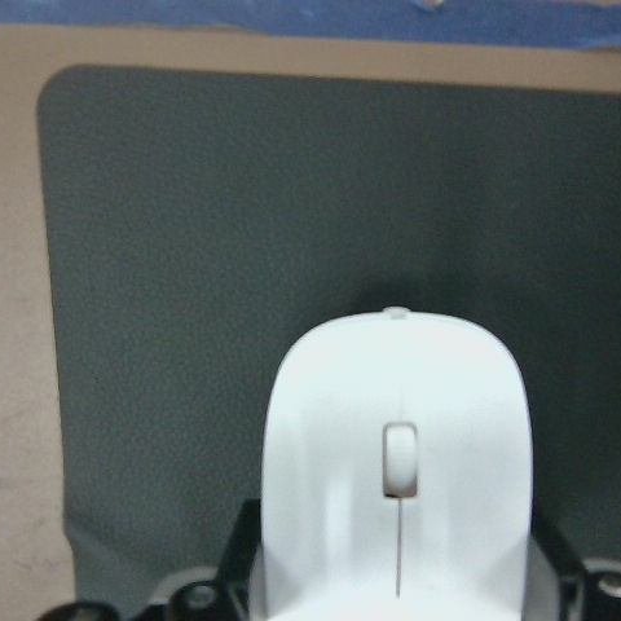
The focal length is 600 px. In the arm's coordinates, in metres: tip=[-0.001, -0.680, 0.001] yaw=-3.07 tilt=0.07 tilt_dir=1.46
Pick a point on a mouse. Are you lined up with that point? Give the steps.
Mouse: pixel (399, 445)
Spot straight below the gripper: (387, 527)
Error right in the picture ≈ 0.002 m
Error up in the picture ≈ 0.036 m
Picture right, in the arm's axes = (cos(yaw), sin(yaw)) = (cos(-3.07), sin(-3.07)) = (-0.997, -0.072)
Picture up, in the arm's axes = (-sin(yaw), cos(yaw)) = (0.072, -0.997)
Move = error right × picture right + error up × picture up = 0.002 × (-0.997, -0.072) + 0.036 × (0.072, -0.997) = (0.001, -0.036) m
Target = tip + move = (-0.001, -0.680) + (0.001, -0.036) = (0.000, -0.716) m
Length of the move = √(0.001² + (-0.036)²) = 0.036 m
Lined up (within 0.02 m)? 0.036 ≥ 0.02, so no
